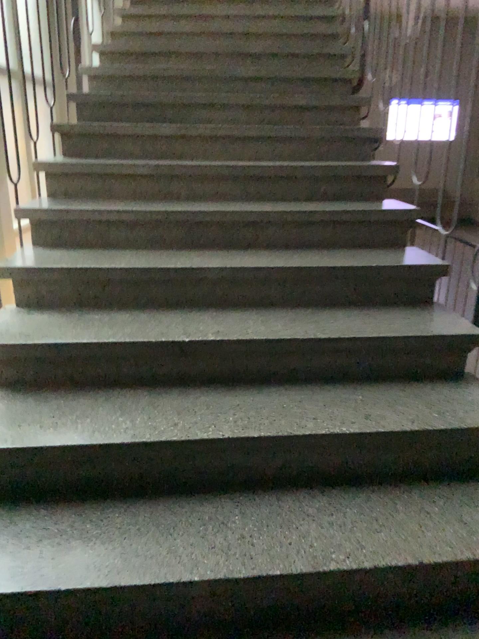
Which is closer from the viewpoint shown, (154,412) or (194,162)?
(154,412)

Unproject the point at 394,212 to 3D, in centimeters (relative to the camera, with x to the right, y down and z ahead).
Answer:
(65, -42, 223)

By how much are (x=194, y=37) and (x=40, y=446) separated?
124 inches

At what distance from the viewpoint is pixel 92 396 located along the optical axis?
5.26 feet

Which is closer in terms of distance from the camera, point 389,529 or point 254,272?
point 389,529

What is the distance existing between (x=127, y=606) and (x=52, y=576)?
7.2 inches

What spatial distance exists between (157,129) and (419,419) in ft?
6.63

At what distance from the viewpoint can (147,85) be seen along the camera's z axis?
3205mm

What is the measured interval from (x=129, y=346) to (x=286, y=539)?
74cm

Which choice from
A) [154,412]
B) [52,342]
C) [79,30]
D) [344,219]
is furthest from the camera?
[79,30]

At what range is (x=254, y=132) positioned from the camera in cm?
280

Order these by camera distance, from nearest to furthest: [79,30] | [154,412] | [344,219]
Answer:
[154,412] < [344,219] < [79,30]

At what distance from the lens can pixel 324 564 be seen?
47.0 inches

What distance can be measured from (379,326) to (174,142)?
151 cm

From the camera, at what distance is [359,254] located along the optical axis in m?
2.13

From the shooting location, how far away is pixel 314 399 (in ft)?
5.28

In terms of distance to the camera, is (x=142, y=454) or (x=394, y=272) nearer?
(x=142, y=454)

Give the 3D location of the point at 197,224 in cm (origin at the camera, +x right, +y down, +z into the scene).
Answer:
(-17, -36, 215)

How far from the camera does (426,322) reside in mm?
1805

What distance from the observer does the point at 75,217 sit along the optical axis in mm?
2117

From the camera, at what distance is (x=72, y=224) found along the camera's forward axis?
2125mm

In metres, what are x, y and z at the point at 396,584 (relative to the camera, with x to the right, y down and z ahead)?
(0.38, 0.65, 1.27)

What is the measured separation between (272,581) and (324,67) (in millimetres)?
3038
